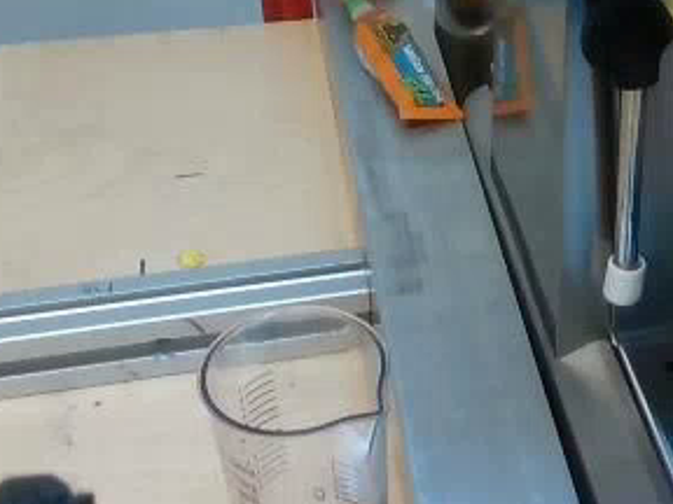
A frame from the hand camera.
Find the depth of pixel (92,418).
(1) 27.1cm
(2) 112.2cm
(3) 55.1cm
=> 3
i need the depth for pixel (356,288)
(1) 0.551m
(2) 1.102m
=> 1
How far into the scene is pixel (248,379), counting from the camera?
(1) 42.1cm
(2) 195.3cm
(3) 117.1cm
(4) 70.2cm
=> 1
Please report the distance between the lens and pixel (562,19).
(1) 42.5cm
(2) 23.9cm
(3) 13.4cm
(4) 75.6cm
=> 1
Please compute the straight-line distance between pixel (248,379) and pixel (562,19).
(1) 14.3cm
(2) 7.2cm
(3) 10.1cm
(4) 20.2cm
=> 1
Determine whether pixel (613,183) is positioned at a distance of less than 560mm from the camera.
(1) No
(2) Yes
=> 2
